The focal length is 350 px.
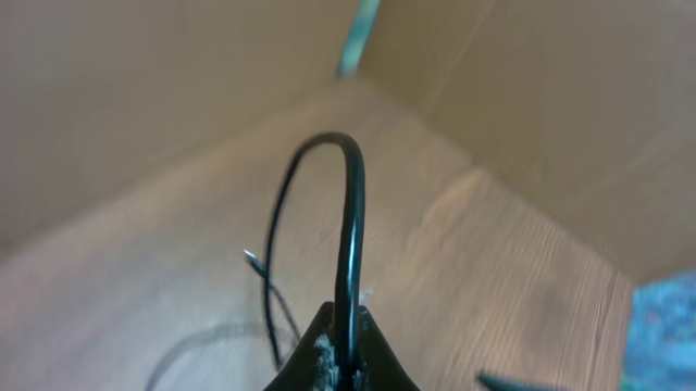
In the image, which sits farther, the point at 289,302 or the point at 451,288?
the point at 451,288

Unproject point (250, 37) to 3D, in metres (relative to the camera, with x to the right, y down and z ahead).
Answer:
(-0.156, -0.251, 0.554)

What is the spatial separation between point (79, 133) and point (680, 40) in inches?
33.06

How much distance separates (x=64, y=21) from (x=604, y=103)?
0.781 m

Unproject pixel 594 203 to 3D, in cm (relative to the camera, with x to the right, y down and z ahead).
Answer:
(50.6, 1.4, 72.3)

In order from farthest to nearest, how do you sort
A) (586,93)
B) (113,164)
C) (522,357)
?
(586,93) > (522,357) > (113,164)

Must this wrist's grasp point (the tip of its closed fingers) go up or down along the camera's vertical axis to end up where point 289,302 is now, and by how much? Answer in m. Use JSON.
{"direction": "down", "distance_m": 0.123}

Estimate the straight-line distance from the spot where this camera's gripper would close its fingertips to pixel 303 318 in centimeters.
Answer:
44.9

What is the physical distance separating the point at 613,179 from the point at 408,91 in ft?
1.521

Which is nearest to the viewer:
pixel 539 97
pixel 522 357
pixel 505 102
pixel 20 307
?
pixel 20 307

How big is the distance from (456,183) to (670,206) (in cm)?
38.5

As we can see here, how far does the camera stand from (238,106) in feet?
2.120

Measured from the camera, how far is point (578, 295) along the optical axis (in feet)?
2.272

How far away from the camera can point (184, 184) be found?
586 millimetres

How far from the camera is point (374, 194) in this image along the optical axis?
690 millimetres

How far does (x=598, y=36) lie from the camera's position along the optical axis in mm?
574

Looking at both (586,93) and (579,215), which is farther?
(579,215)

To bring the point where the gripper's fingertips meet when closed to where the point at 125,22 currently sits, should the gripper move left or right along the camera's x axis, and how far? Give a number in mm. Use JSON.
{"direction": "left", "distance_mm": 246}

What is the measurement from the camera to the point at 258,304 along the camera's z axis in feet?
1.671

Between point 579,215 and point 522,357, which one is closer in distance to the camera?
point 522,357

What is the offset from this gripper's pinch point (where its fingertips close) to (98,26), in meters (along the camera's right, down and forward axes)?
(-0.263, -0.213, 0.272)

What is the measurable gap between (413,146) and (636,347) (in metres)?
0.699

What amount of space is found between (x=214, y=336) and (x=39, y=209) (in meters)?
0.281

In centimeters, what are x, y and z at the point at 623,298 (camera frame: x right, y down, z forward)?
(57.0, 21.1, 72.6)

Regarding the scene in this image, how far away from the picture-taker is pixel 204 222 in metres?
0.557

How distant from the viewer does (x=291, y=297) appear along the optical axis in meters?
0.530

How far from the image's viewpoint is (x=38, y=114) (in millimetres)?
378
